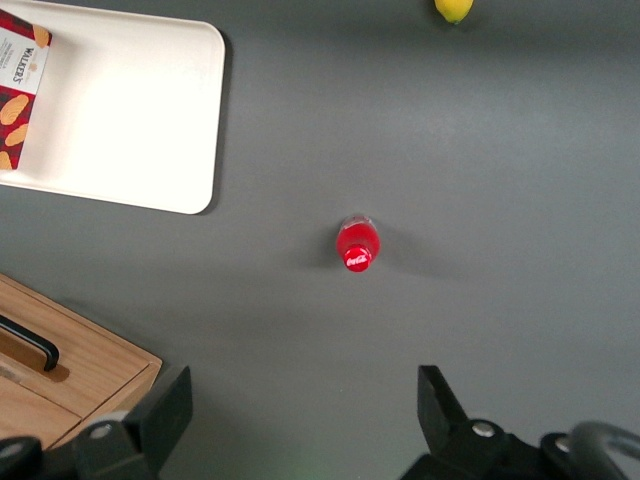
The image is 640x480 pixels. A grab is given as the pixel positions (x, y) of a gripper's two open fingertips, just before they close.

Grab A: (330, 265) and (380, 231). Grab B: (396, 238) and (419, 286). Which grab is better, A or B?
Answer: A

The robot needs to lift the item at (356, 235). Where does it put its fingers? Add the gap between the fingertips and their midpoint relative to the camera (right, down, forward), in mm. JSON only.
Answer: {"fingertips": [[344, 228], [372, 274]], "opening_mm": 59, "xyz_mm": [36, 12, 413]}

